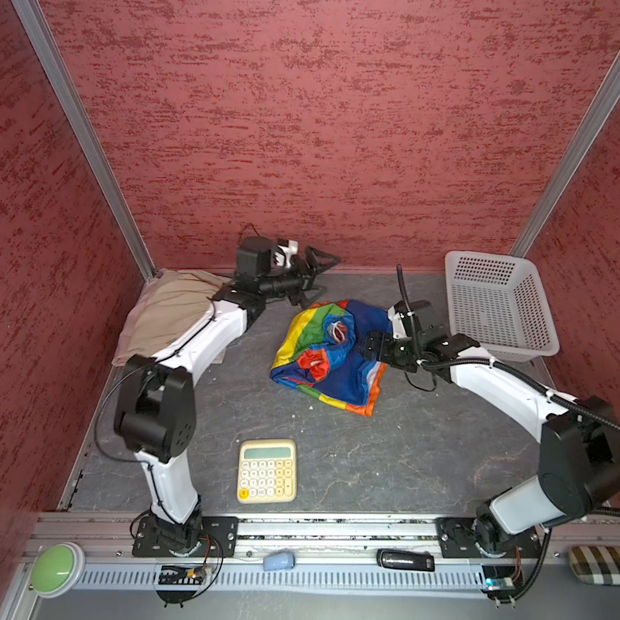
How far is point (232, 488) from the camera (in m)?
0.812
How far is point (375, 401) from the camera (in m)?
0.925
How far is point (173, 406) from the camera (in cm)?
48.4
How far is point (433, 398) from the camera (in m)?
0.966
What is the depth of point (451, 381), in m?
0.640
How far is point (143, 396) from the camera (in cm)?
54.2
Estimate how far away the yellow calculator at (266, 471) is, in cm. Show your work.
Edge pixels: (237, 471), (296, 471)
Actual span: about 12.9 cm
Span in pixels = 296 - 237 = 59 px
Focal length: about 370 px
Distance from the camera = focal length * actual span / span in pixels = 370 * 12.9 / 59 = 80.9 cm
